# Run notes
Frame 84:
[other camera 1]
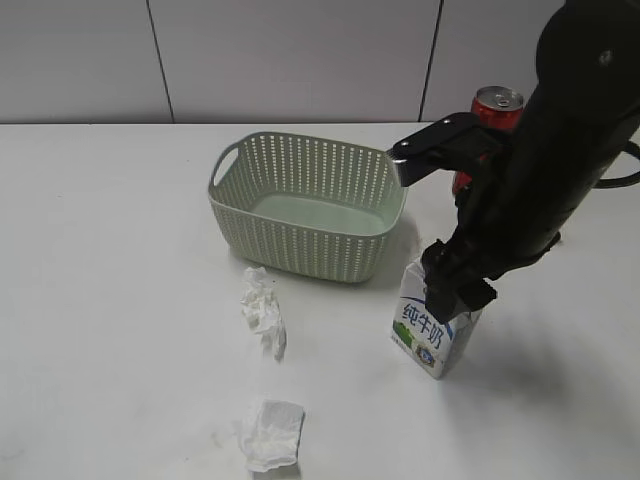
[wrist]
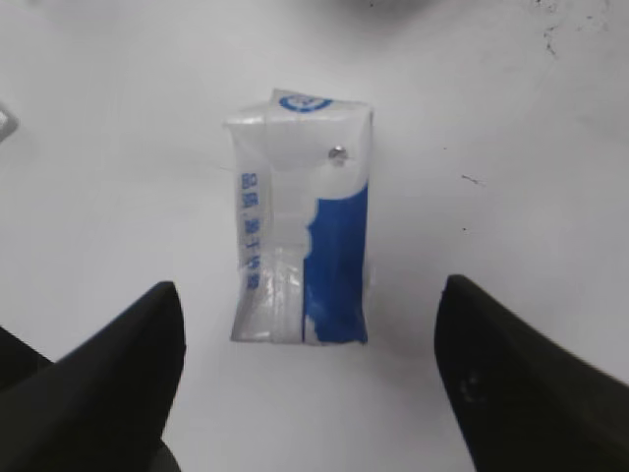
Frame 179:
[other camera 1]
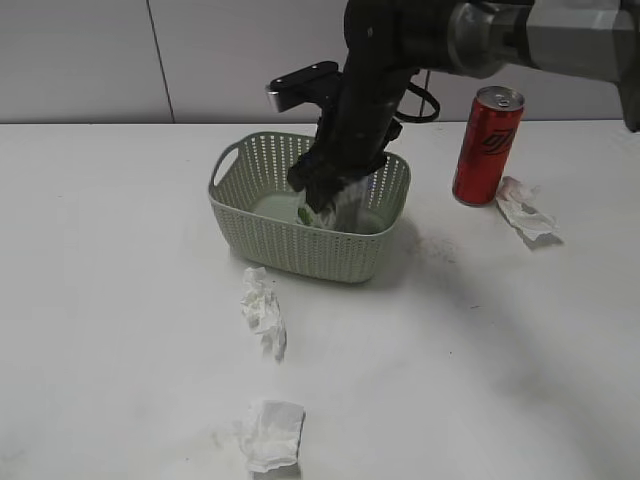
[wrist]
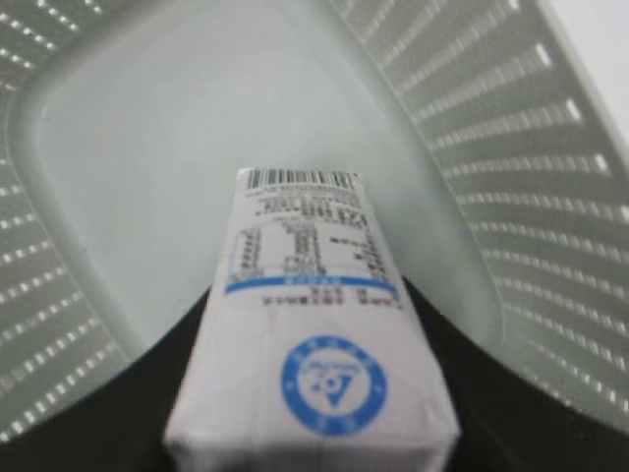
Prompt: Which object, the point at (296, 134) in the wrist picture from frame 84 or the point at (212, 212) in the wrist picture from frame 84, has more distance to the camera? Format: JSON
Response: {"value": "point at (212, 212) in the wrist picture from frame 84"}

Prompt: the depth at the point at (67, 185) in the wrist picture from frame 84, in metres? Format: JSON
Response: {"value_m": 0.214}

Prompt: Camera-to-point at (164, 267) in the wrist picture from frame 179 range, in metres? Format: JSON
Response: {"value_m": 0.171}

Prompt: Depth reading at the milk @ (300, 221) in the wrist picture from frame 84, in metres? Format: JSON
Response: {"value_m": 0.117}

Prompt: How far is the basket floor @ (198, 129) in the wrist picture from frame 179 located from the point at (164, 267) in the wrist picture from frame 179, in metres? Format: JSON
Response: {"value_m": 0.050}

